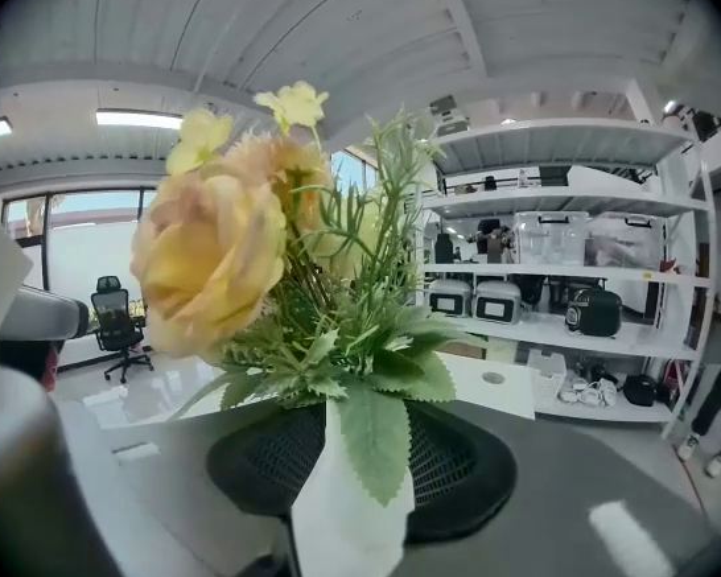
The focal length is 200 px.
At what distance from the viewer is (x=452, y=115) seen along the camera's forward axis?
44.00 inches

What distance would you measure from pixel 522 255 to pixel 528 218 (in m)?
0.210

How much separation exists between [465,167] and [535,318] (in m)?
1.278

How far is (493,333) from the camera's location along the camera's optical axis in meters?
1.007

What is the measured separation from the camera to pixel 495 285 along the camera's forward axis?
3.623ft

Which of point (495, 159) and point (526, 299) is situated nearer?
point (495, 159)

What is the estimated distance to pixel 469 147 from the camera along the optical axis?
1078 millimetres

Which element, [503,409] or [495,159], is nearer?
[503,409]

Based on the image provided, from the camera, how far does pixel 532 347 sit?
3.620 ft

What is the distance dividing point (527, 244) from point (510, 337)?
52.9 cm

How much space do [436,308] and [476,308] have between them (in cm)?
26.1

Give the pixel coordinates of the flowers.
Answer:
(250, 246)

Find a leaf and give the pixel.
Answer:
(374, 440)

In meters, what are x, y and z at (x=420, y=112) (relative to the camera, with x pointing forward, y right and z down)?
(1.554, 0.587, -1.734)

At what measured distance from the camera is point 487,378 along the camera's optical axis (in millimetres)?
409

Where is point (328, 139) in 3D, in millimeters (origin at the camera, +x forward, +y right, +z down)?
(2194, -414, -1906)

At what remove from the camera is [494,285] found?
110.9cm

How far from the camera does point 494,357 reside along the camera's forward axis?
1097 mm

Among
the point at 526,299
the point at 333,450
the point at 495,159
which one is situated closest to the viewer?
the point at 333,450
